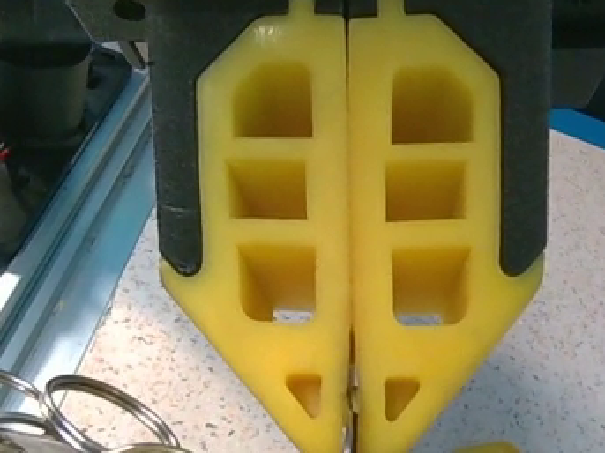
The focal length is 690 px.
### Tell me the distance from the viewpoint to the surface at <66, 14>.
The camera is 349 mm from the surface at <66, 14>.

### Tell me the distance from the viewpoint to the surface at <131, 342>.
The camera is 352 mm from the surface at <131, 342>.

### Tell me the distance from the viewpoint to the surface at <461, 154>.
The camera is 88 mm from the surface at <461, 154>.

